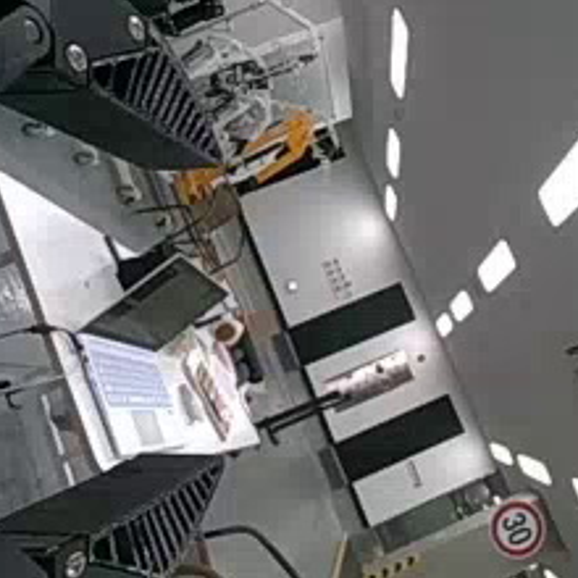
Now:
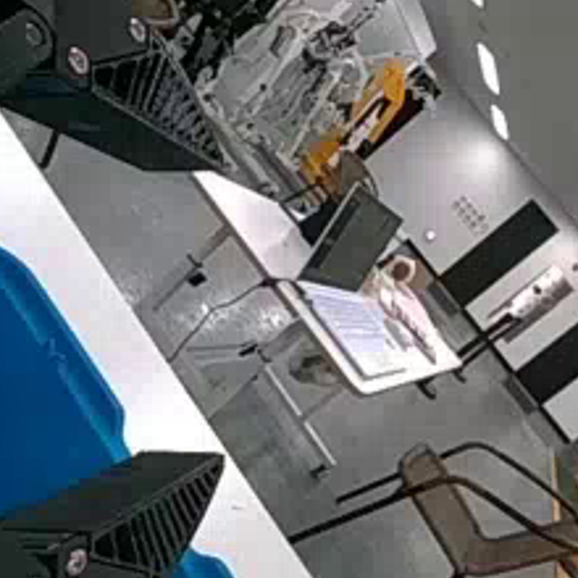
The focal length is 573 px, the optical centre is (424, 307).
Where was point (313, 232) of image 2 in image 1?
[129, 278]
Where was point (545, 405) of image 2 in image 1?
[354, 485]
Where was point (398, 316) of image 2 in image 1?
[199, 383]
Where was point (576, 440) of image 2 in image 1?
[375, 526]
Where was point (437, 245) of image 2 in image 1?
[296, 298]
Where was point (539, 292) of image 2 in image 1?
[381, 372]
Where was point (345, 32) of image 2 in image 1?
[260, 75]
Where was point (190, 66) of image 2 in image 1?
hidden
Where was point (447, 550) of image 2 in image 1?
out of view
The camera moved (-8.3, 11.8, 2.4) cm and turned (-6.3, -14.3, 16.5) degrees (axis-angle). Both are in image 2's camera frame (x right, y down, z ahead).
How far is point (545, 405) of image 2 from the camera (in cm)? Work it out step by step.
Match in image 1: (354, 485)
Lens distortion: small
Without the rotation = (354, 485) rotated by (6.3, 14.3, -16.5) degrees = (540, 412)
Disparity in y = 412 - 405 = 7 px, too small to triangulate
Depth by eye: about 941.2 cm
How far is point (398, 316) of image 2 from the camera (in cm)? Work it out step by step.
Match in image 1: (199, 383)
Lens distortion: small
Without the rotation = (199, 383) rotated by (6.3, 14.3, -16.5) degrees = (372, 354)
Disparity in y = 354 - 316 = 38 px
Pixels from centre = 354 - 307 = 47 px
Depth = (focal length * move down - pixels from centre * move ahead) / disparity = (573 * 11.8 - 47 * 2.4) / 38 = (6761.4 - 112.8) / 38 = 6648.6 / 38 = 175.0 cm
